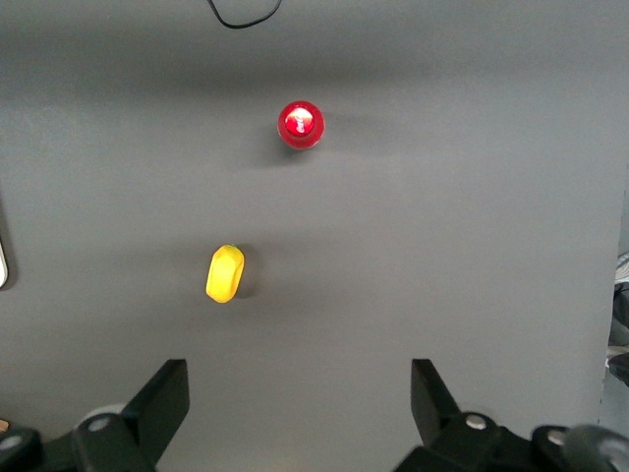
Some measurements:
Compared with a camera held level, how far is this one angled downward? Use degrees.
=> 77°
